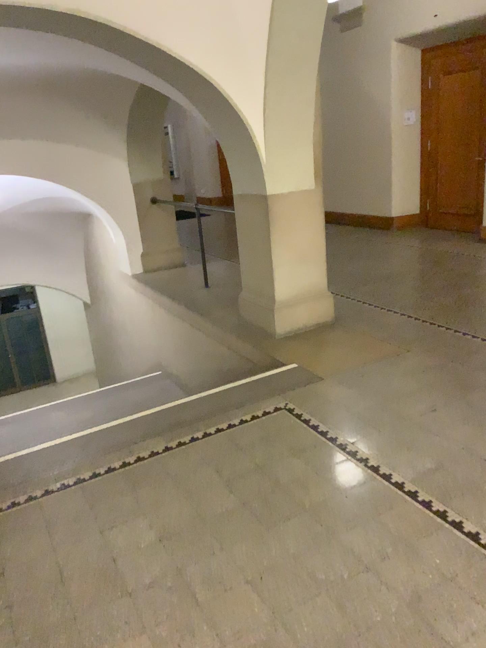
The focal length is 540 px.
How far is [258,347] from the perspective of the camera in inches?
171

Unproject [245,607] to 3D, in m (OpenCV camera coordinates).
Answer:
(0.01, 1.01, 1.88)

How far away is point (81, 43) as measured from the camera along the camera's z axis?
12.1ft

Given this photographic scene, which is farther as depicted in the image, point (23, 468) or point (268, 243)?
point (268, 243)

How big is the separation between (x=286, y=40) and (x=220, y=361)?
2.63m

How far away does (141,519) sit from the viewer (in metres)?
2.39

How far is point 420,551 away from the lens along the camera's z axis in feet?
6.74

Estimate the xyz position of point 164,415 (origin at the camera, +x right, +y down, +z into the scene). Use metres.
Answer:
(-0.48, 0.61, 3.32)

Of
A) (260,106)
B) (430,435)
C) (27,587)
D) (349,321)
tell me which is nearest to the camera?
(27,587)

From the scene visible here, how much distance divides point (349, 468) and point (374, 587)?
28.2 inches

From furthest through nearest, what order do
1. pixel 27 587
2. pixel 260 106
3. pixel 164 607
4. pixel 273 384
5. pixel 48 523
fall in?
pixel 260 106 > pixel 273 384 > pixel 48 523 > pixel 27 587 > pixel 164 607

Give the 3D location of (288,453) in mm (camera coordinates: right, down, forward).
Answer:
(241, 703, 2771)

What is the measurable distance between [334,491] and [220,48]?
284 cm

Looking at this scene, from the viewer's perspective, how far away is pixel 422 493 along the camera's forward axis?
93.1 inches

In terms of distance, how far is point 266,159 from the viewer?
4.01 metres

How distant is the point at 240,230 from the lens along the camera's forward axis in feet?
14.9

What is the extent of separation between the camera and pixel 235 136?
401 centimetres

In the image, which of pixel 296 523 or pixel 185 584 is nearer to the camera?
pixel 185 584

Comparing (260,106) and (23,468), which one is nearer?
(23,468)

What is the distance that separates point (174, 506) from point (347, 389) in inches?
55.3

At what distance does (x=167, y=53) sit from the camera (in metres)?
3.45

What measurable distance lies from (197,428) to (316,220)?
2.10 meters

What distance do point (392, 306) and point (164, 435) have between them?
2.62 metres
